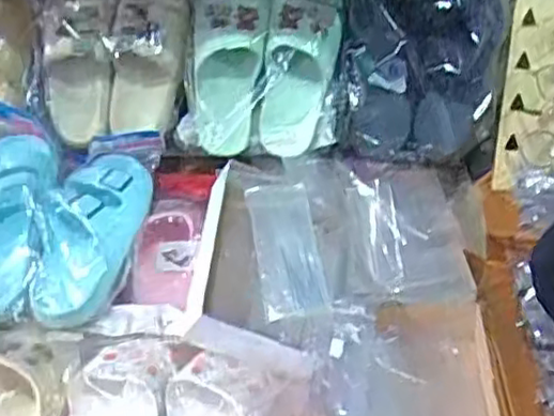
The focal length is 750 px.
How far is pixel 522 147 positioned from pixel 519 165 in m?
0.025

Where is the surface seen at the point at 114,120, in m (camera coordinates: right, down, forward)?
(-0.221, -0.120, 1.010)

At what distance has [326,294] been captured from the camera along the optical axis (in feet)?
2.624

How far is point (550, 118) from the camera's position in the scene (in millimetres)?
986

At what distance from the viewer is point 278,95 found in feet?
3.113

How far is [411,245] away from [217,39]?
0.354 metres

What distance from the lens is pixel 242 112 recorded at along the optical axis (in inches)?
37.48

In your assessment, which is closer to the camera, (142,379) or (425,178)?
(142,379)

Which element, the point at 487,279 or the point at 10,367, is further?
the point at 487,279

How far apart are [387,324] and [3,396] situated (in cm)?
41.1

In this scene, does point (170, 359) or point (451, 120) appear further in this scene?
point (451, 120)

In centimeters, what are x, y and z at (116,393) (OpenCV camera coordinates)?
(-16.4, 18.9, 76.3)

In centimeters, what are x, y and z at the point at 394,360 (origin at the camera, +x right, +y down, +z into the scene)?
(12.7, 16.6, 81.3)

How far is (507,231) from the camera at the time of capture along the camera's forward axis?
3.226ft

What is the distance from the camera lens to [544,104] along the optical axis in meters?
0.981

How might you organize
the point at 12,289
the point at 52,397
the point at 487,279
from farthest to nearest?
the point at 487,279 → the point at 12,289 → the point at 52,397

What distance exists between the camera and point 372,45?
0.933 metres

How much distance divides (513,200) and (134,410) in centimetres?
56.5

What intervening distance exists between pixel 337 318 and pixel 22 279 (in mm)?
361

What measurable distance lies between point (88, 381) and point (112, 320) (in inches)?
4.05

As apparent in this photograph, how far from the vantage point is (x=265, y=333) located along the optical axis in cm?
76.8

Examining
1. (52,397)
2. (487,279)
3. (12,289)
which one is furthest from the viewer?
(487,279)

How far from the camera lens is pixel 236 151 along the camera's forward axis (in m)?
0.981
